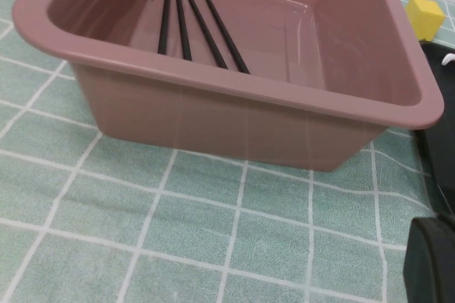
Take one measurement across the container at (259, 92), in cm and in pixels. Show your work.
Actual size ≈ 20.0 cm
Opposite edges: (75, 75), (433, 75)
Size in pixels = 433 - 75 = 358 px
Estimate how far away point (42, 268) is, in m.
0.19
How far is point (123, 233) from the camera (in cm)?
21.7
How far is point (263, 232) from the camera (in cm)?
24.3
